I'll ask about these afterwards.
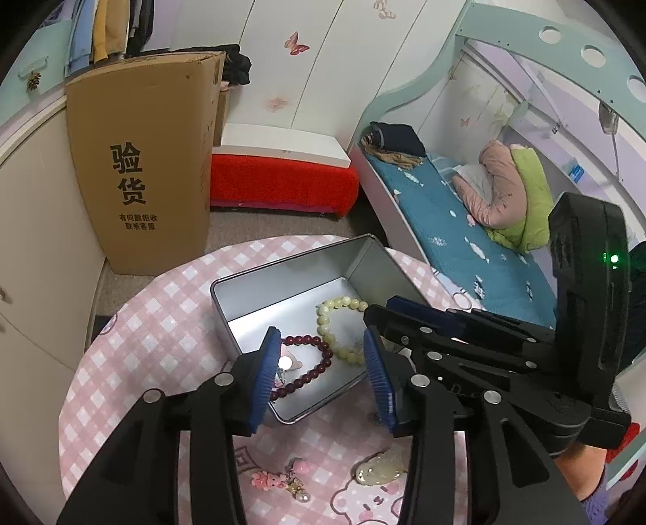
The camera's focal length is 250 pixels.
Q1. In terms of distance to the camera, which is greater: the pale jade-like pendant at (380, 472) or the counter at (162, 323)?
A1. The counter

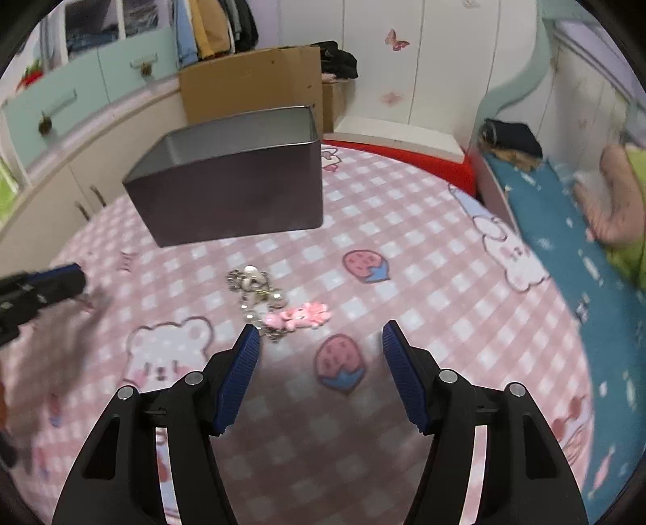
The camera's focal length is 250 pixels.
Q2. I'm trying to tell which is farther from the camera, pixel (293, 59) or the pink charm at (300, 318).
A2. Pixel (293, 59)

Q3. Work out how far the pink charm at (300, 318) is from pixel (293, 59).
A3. Approx. 78.1 cm

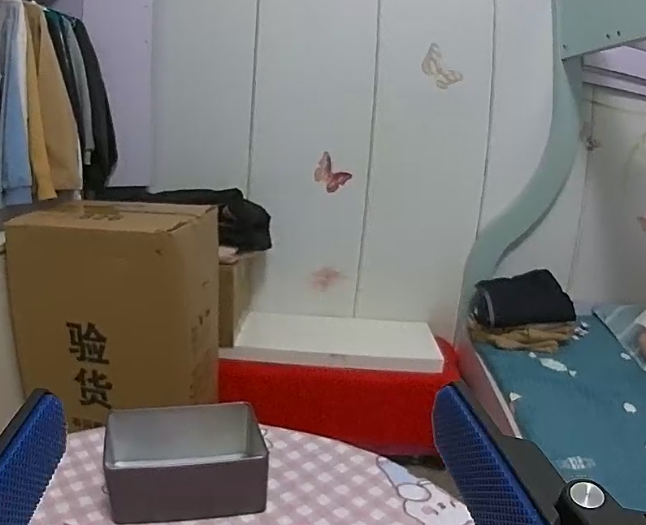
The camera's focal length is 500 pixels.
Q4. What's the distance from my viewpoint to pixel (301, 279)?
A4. Approx. 175.8 cm

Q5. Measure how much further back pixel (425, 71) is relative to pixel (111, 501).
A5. Approx. 119.4 cm

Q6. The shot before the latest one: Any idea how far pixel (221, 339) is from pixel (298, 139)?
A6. Approx. 18.5 cm

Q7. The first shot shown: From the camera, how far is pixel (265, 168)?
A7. Approx. 103.8 cm

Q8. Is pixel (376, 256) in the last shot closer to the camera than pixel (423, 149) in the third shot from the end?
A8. No

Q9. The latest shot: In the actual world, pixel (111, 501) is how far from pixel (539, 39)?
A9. Approx. 177.1 cm

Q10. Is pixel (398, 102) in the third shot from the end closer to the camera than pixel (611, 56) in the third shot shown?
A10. Yes

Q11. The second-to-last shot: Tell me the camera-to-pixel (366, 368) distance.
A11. Approx. 12.0 cm

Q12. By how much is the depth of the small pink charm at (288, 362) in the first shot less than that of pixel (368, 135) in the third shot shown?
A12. 144.2 cm

